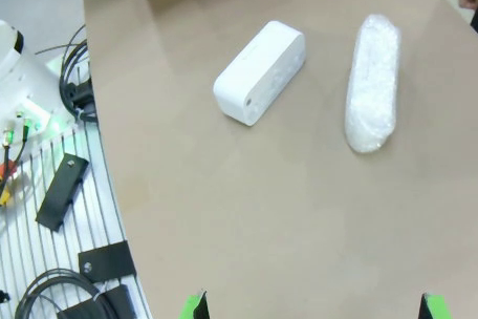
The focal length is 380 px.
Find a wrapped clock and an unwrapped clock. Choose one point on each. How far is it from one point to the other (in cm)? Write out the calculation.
Wrapped clock: at (372, 84), depth ~ 41.1 cm
Unwrapped clock: at (260, 71), depth ~ 43.7 cm
Difference across the image ~ 13.1 cm
Depth difference = 43.7 - 41.1 = 2.6 cm
Straight-line distance = sqrt(difference across the image**2 + depth difference**2) = sqrt(13.1**2 + 2.6**2) = 13.4 cm
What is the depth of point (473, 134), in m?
0.468
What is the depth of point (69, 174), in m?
0.636
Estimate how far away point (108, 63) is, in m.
0.558
